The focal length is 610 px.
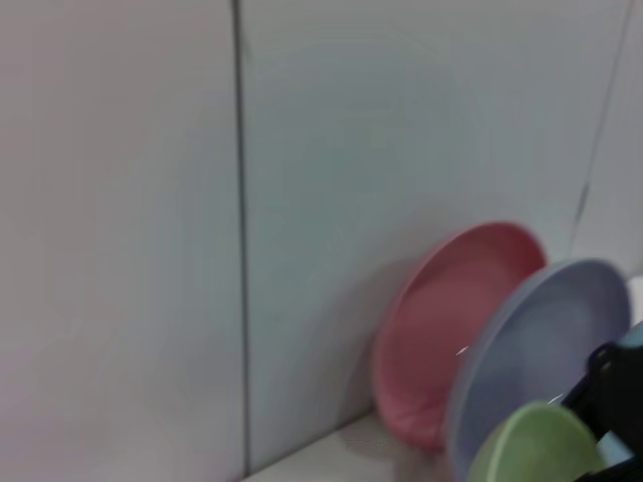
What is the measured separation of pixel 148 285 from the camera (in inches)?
14.65

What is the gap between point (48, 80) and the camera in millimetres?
297

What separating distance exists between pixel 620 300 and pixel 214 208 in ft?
1.047

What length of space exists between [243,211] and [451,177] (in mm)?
201

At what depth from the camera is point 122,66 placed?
0.316 m

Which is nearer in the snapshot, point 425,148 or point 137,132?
point 137,132

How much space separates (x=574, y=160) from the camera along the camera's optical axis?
0.626 meters

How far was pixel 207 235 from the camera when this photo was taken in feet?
1.262

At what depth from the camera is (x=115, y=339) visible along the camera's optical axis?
1.219 feet

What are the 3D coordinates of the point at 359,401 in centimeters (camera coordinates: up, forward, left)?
(-14.0, 54.3, -3.9)

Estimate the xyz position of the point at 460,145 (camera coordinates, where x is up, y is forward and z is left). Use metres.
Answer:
(0.081, 0.503, -0.119)

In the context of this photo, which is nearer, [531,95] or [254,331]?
[254,331]

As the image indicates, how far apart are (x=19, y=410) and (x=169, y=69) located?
0.209 meters

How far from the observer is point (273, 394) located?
47.4 centimetres

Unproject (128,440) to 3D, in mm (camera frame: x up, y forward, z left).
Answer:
(-129, 405, 122)

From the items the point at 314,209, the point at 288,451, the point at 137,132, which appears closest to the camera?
the point at 137,132

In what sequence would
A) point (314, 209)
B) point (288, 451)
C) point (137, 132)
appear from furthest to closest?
point (288, 451)
point (314, 209)
point (137, 132)

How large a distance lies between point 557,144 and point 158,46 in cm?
41.8

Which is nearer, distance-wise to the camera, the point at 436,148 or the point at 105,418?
the point at 105,418

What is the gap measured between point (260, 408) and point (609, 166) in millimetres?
462

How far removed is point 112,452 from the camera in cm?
40.1

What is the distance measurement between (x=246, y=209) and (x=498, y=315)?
0.176 m

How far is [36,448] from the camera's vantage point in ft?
1.200
